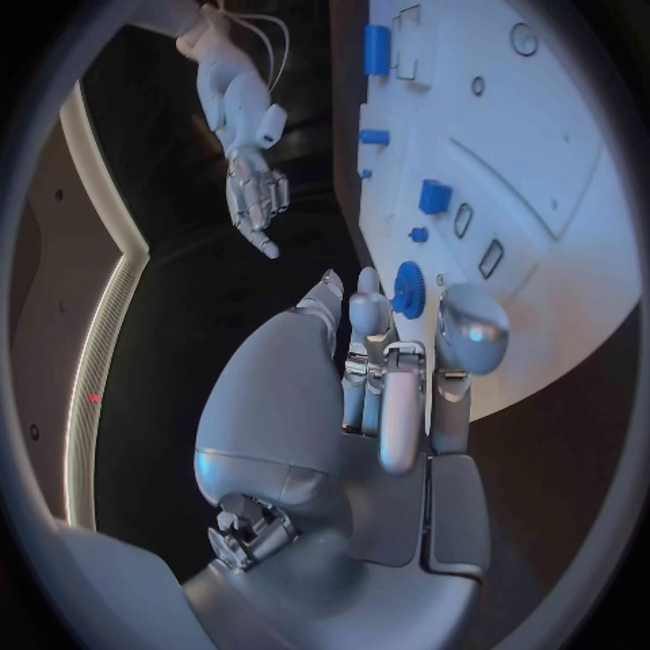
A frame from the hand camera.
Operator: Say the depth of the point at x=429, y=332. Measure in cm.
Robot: 18.7 cm
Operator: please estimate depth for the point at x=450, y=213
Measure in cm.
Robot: 12.4 cm
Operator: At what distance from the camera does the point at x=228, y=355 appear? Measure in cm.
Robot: 67.3 cm
